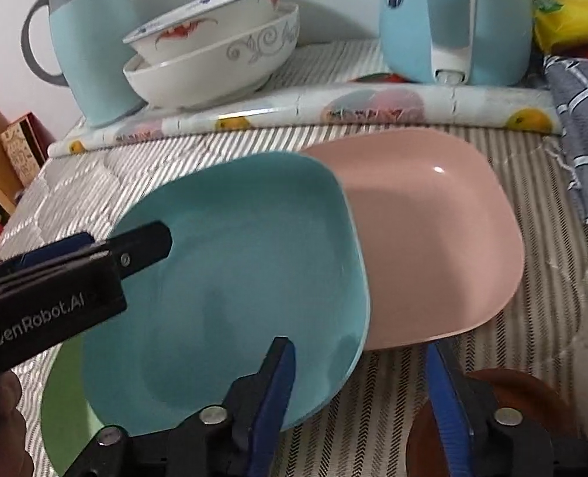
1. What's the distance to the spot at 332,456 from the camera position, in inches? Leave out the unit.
5.8
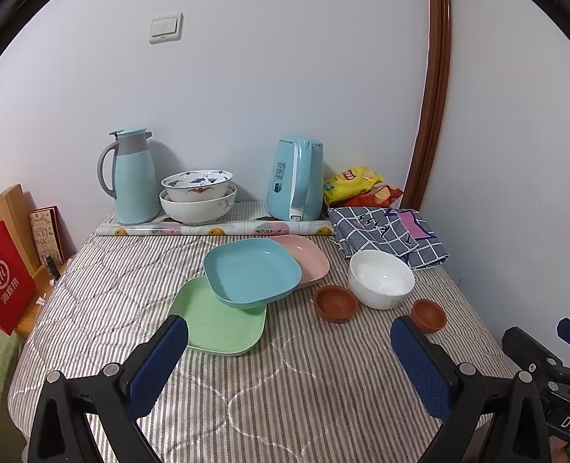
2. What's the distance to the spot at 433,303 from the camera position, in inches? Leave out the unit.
14.4
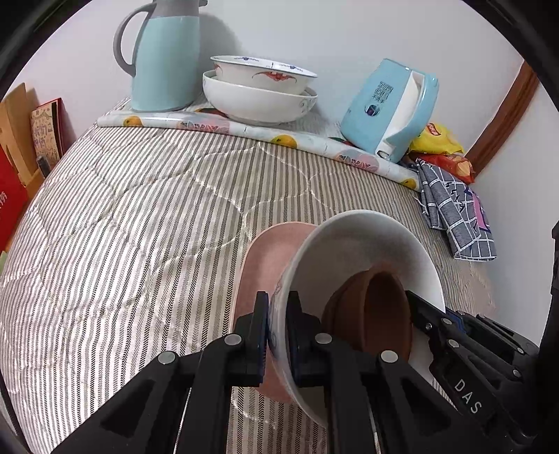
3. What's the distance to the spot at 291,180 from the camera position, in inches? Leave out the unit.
10.5
